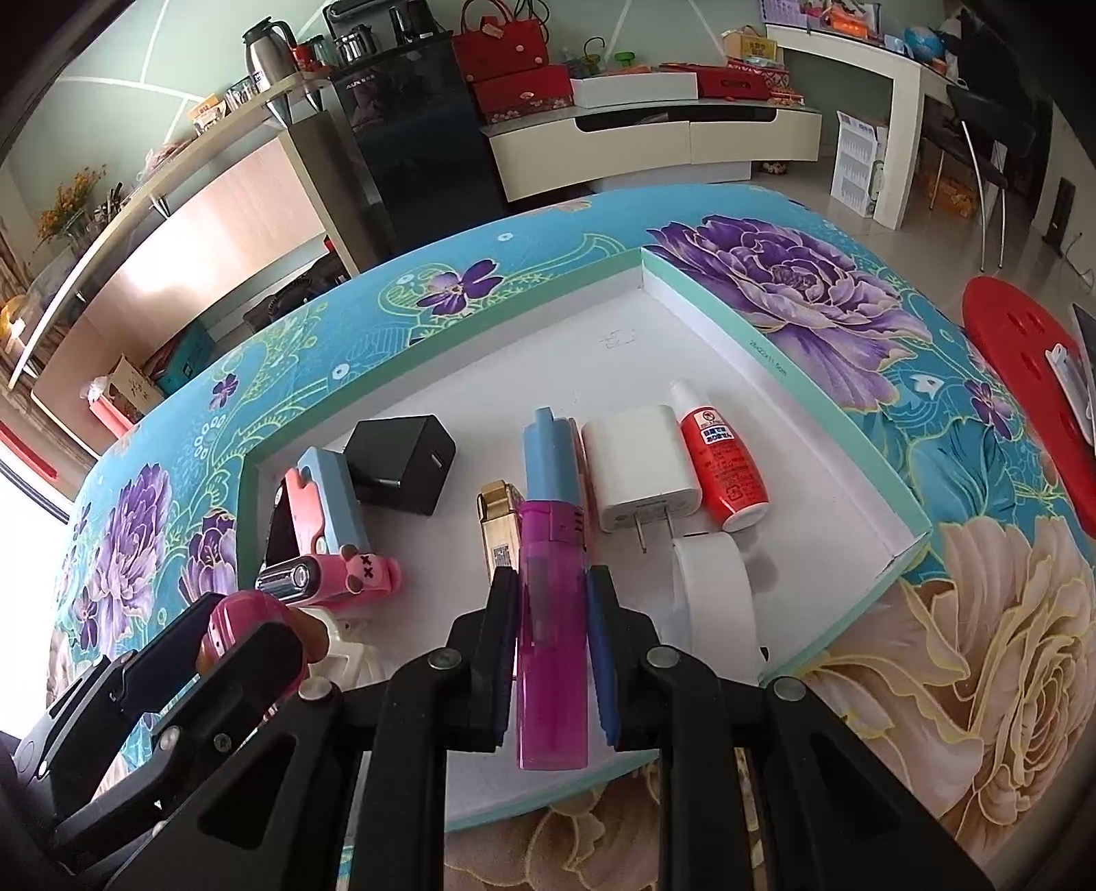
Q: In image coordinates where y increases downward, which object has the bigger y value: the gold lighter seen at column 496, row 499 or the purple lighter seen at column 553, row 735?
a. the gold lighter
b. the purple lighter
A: b. the purple lighter
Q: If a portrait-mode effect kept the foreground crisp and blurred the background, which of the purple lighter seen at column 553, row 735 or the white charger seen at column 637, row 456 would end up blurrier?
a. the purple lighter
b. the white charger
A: b. the white charger
